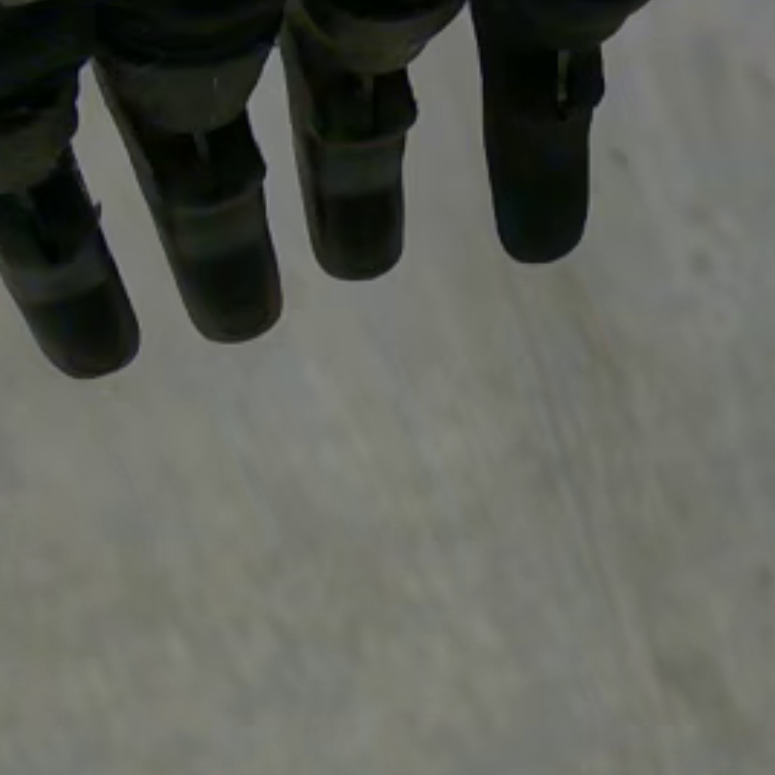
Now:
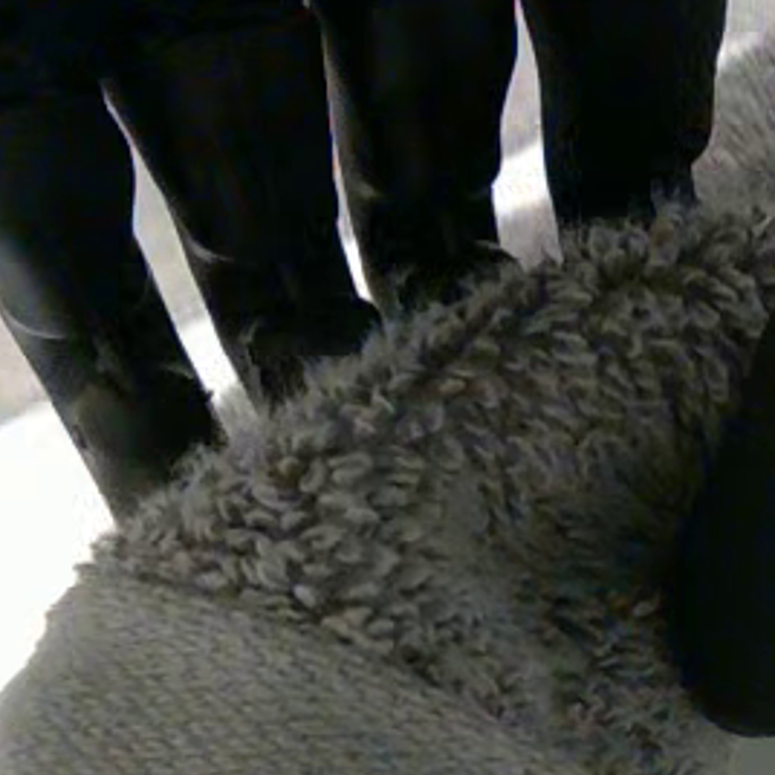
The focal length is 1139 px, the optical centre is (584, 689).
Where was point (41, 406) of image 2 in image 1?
out of view
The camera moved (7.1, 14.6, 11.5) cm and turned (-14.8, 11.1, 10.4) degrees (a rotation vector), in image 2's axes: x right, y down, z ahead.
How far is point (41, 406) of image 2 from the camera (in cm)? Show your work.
Same point in image 1: out of view, so can't triangulate
Depth by eye ~ 60.0 cm
